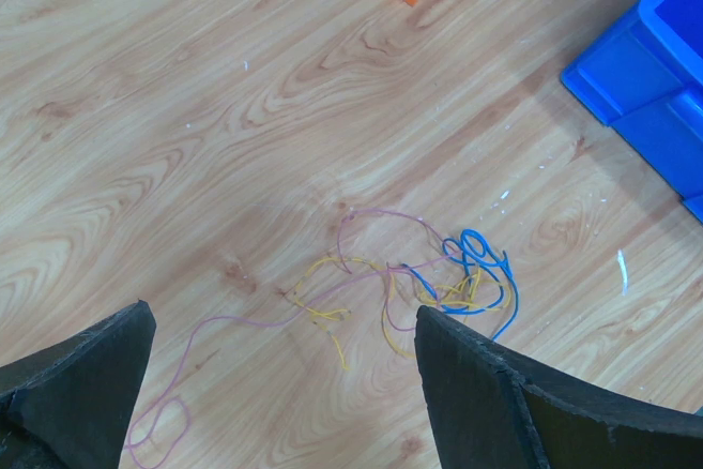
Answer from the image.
the blue bin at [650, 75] lateral offset from the fingertips - 24cm right
the blue bin camera depth - 30cm
